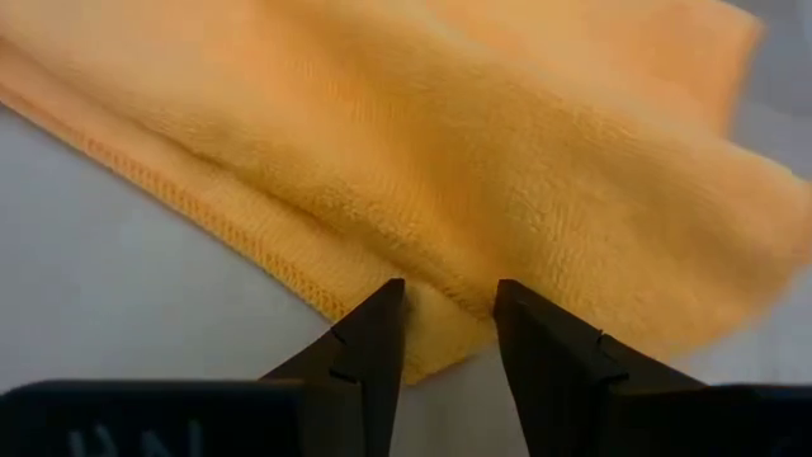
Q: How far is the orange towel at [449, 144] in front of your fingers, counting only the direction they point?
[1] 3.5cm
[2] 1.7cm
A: [2] 1.7cm
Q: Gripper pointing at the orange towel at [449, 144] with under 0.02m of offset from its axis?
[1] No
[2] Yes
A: [1] No
